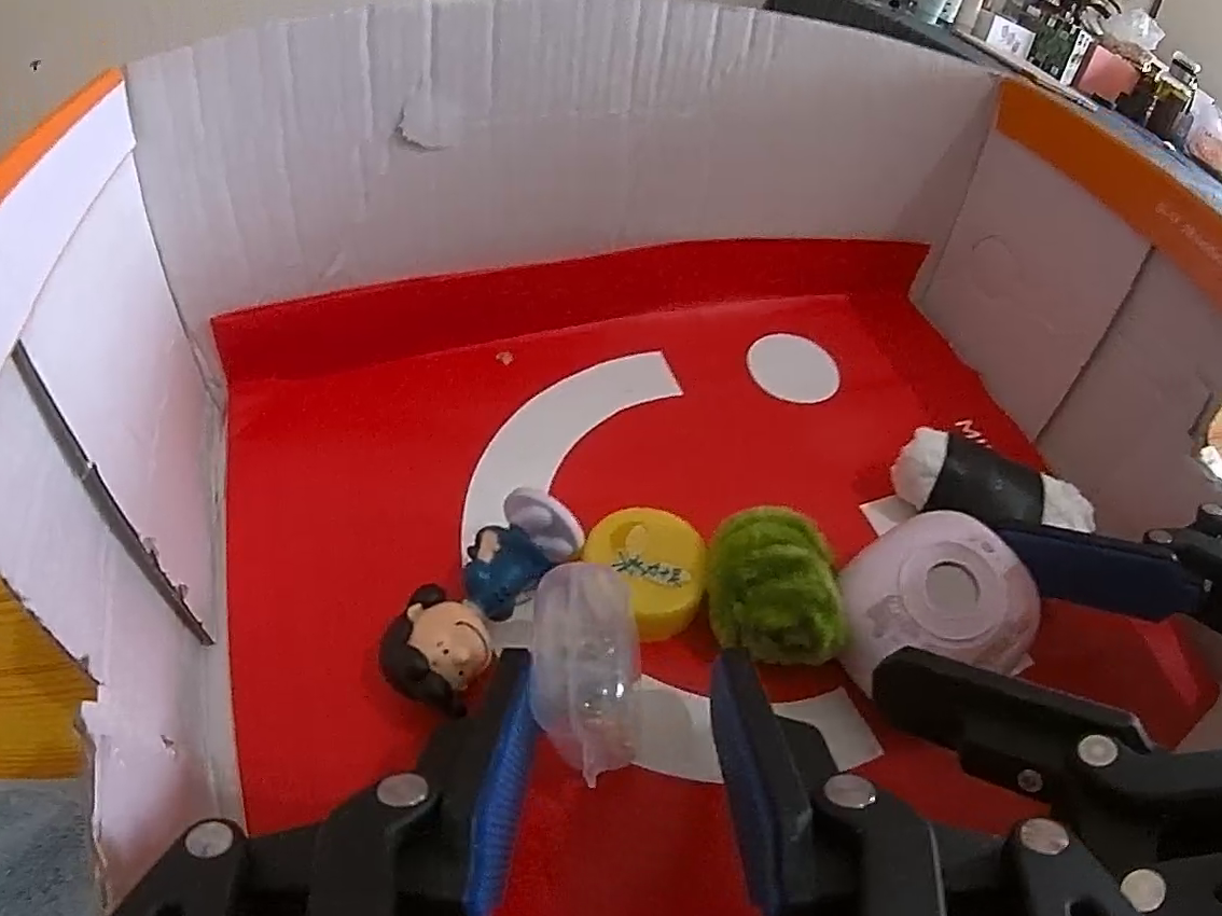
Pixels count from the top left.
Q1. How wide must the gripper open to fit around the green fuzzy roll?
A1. Close to 0.028 m.

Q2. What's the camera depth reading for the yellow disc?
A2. Maybe 0.145 m.

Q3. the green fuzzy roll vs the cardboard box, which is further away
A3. The cardboard box, by depth.

